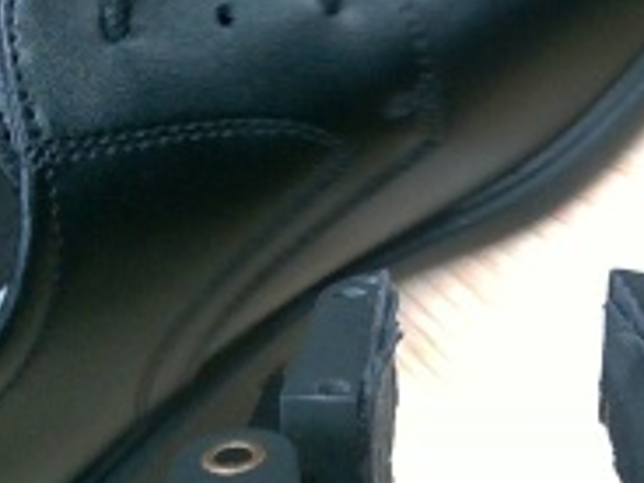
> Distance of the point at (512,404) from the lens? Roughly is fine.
Around 0.17 m.
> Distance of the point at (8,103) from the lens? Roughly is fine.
Around 0.12 m.
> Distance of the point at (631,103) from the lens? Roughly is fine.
Around 0.18 m.
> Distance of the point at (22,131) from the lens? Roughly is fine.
Around 0.12 m.
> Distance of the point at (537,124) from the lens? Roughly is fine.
Around 0.17 m.
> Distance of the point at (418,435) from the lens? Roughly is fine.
Around 0.18 m.
